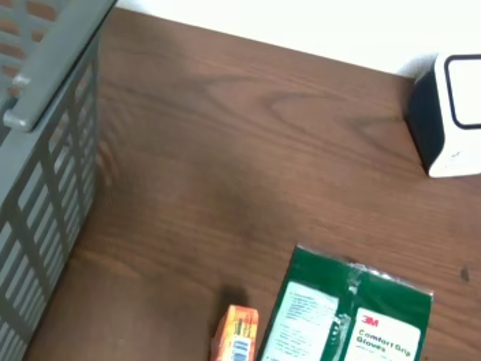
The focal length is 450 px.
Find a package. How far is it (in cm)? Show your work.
Location: (232, 346)
Edge pixels: (212, 351), (253, 357)
Size in the image = √((253 - 212)² + (357 - 351)²) = 41 px
Real size ≈ 3.4 cm
Distance = focal length · real size / size in the image = 450 · 3.4 / 41 = 37.3 cm
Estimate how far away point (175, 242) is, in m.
0.451
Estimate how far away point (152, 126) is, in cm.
50.6
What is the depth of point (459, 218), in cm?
50.1
